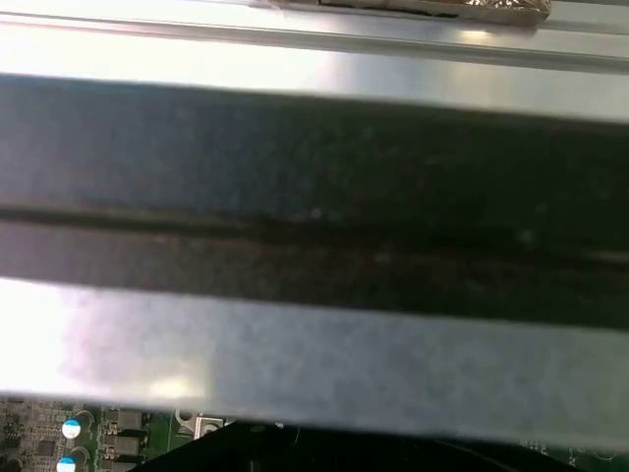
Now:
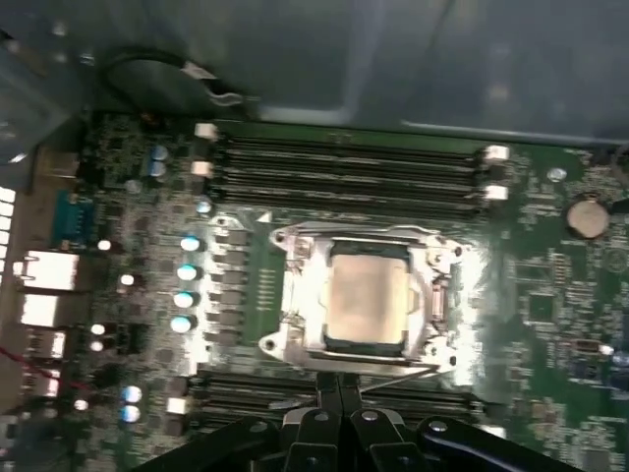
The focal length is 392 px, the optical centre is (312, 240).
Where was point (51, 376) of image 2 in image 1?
out of view
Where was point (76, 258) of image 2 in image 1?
out of view
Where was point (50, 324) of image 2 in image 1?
out of view
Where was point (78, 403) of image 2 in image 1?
out of view
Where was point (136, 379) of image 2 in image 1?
out of view
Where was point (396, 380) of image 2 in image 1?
out of view
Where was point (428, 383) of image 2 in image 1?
out of view
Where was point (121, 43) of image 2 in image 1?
out of view
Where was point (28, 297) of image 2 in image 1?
out of view
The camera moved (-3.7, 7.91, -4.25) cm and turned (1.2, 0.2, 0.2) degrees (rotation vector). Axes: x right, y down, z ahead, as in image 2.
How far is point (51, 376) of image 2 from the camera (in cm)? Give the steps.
Match in image 1: out of view, so can't triangulate
Depth by eye ≈ 18.2 cm
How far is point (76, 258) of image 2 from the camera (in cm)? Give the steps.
Match in image 1: out of view, so can't triangulate
Depth by eye ≈ 17.7 cm
